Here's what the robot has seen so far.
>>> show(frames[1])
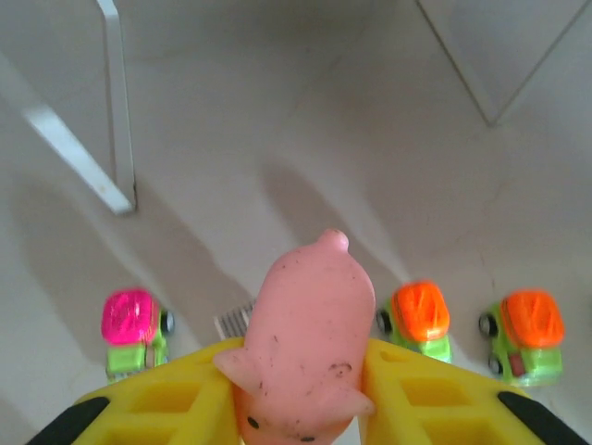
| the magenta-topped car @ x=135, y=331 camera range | 18 centimetres |
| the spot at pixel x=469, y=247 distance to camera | 24 centimetres |
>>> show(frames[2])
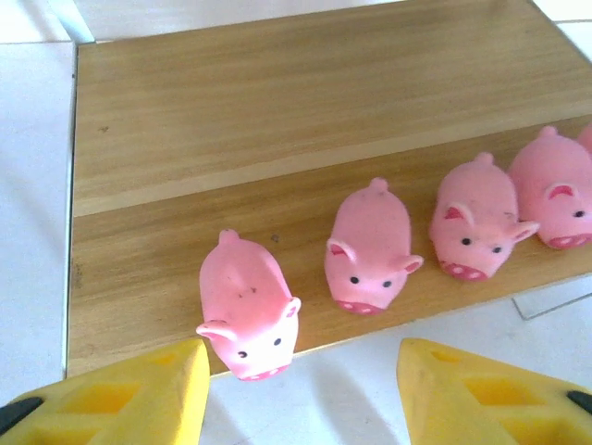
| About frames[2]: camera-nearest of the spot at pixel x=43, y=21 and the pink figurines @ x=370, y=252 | The pink figurines @ x=370, y=252 |
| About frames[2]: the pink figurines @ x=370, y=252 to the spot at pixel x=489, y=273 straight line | 5 centimetres |
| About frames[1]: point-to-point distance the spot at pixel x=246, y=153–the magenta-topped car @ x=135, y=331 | 14 centimetres |
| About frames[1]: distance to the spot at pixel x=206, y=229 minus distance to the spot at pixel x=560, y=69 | -7 centimetres |
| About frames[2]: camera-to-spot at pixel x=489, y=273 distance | 14 centimetres |
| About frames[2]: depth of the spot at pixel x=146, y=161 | 17 centimetres |
